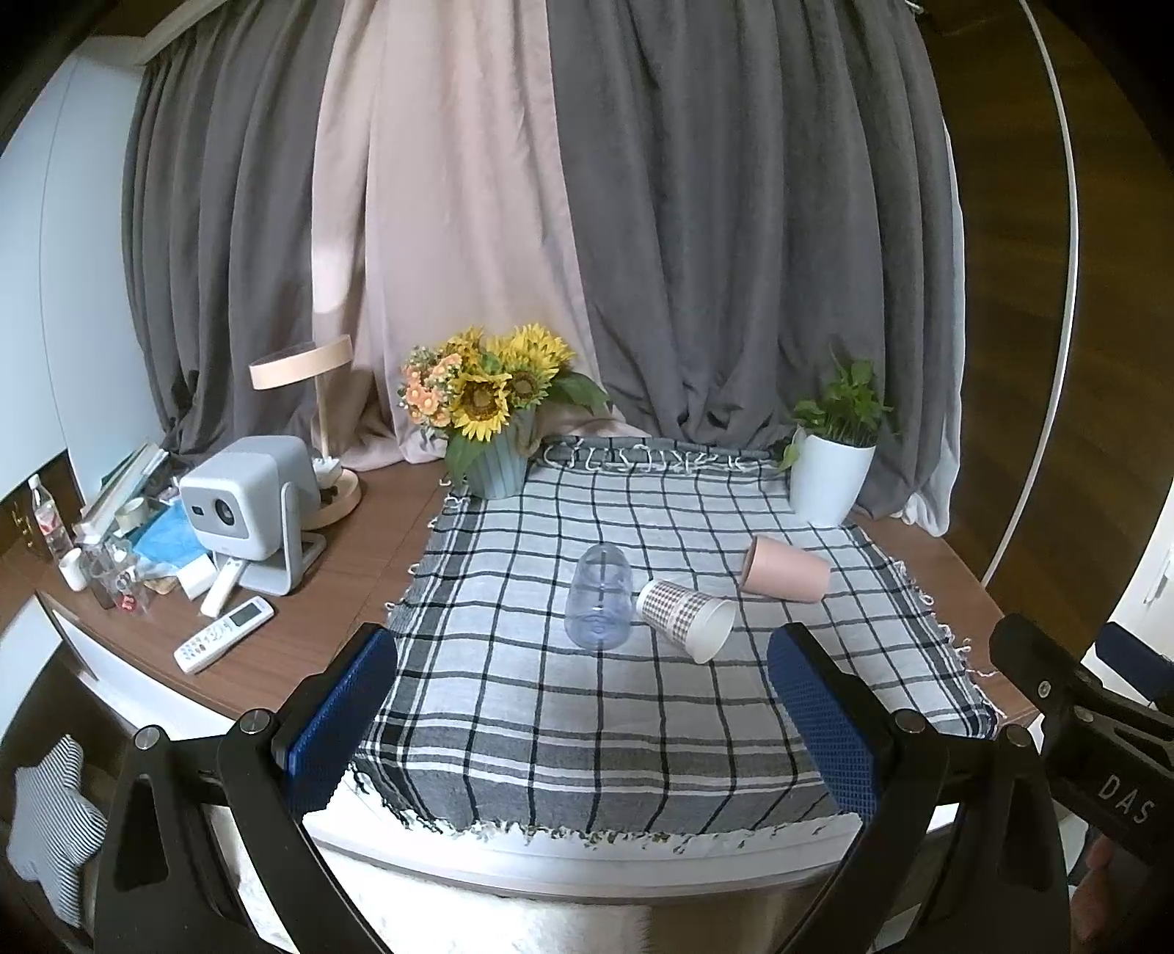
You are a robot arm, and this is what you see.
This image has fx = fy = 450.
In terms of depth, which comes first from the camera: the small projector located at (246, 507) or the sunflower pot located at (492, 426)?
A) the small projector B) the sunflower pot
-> A)
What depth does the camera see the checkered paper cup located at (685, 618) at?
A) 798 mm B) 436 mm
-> B)
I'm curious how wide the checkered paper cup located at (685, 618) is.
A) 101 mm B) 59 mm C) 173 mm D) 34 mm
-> B)
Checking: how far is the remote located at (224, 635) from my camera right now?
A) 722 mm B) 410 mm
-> B)
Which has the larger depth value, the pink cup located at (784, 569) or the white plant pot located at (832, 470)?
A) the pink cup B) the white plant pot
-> B)
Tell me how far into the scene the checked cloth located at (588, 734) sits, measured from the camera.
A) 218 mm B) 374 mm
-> B)
